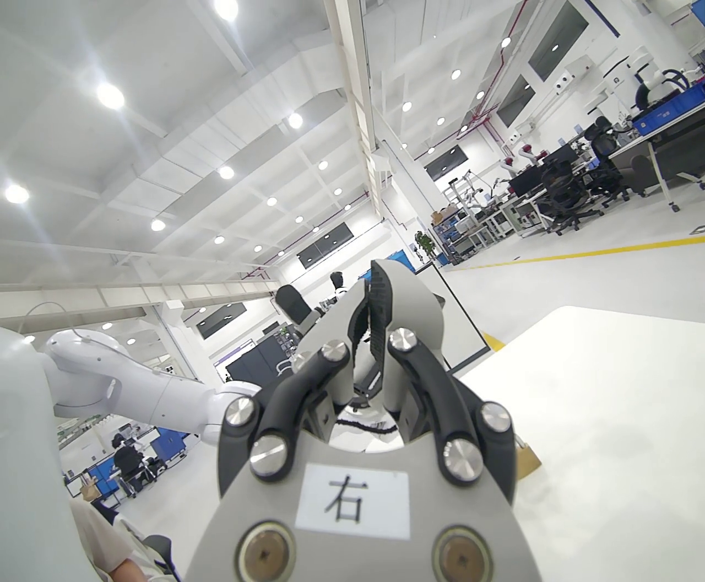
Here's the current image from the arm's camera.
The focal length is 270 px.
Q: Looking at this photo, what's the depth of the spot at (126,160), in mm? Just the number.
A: 2834
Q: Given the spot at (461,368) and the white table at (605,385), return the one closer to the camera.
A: white table at (605,385)
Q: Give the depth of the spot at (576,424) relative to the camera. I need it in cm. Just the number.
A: 34.0
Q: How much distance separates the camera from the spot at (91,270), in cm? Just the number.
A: 379.6
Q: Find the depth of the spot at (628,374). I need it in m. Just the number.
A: 0.347
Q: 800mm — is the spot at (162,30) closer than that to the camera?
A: nope
